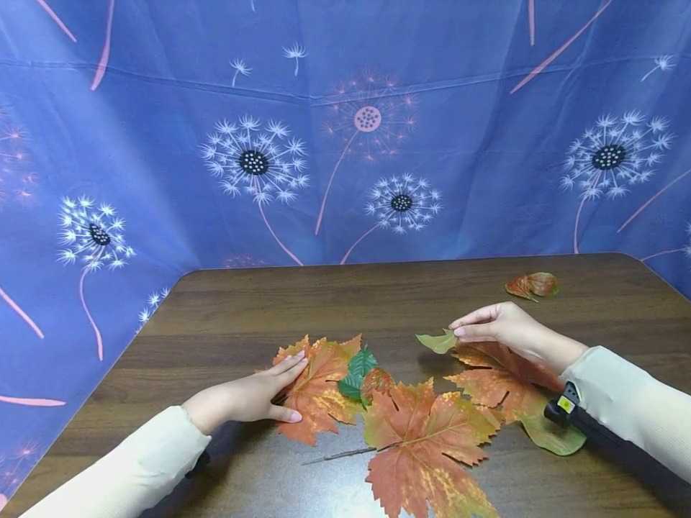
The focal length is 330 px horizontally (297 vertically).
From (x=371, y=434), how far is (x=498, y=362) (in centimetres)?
22.3

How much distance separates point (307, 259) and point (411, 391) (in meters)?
0.399

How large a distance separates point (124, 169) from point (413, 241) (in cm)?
55.2

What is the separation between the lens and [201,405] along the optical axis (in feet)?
1.229

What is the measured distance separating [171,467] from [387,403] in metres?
0.255

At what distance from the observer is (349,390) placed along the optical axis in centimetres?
48.7

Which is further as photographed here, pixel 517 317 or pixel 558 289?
pixel 558 289

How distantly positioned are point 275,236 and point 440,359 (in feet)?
1.371

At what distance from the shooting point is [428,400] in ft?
1.505

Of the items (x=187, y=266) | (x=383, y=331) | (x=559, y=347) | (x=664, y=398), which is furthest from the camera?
(x=187, y=266)

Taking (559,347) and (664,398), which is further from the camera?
(559,347)

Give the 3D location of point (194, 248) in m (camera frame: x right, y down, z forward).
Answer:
(-0.333, -0.025, 0.754)

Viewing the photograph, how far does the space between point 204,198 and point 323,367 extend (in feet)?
1.357

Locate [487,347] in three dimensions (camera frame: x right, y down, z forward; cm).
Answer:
(22.9, 15.7, 52.8)

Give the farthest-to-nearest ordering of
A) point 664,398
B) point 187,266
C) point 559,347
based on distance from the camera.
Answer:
point 187,266 → point 559,347 → point 664,398

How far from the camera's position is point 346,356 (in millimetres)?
535

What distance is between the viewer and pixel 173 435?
0.341 meters

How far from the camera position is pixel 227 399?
39.2 cm

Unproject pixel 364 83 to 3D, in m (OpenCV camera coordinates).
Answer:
(0.028, -0.281, 0.484)

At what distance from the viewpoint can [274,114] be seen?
0.525m

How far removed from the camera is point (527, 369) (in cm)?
48.2

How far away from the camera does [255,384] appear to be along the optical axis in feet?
1.436

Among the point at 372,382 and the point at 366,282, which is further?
the point at 366,282
